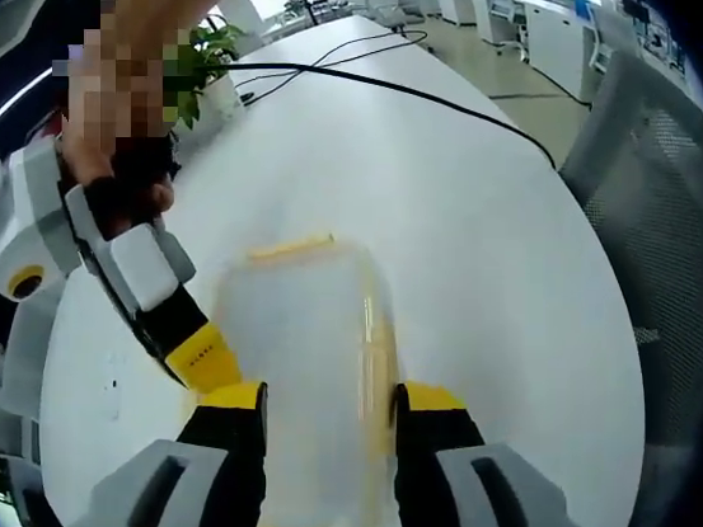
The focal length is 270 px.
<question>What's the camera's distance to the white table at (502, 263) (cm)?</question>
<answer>19.2cm</answer>
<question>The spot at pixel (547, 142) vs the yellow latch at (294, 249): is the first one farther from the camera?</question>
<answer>yes</answer>
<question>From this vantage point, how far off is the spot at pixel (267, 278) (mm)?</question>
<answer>250mm</answer>
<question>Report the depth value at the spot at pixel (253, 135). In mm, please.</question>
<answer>433mm</answer>
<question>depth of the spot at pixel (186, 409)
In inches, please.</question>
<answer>7.8in</answer>
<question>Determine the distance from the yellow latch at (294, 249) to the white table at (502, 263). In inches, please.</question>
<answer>7.5in</answer>
